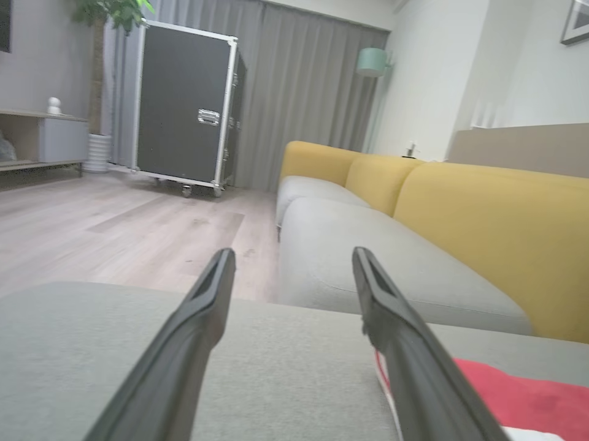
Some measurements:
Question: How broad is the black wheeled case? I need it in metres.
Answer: 0.74 m

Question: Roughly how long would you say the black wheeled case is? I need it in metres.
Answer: 1.19 m

